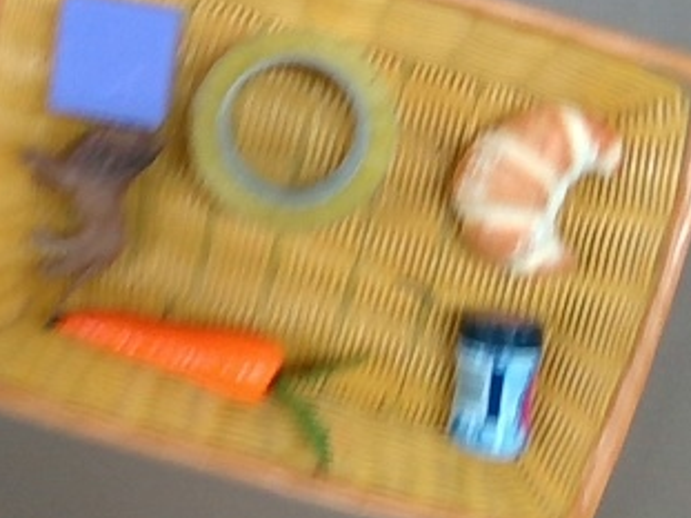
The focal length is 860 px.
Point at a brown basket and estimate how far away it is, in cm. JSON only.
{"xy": [374, 285], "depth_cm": 53.3}
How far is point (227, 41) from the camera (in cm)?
51.2
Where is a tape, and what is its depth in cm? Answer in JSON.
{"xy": [285, 207], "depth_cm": 51.1}
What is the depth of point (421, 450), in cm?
53.0
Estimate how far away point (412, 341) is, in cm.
53.9
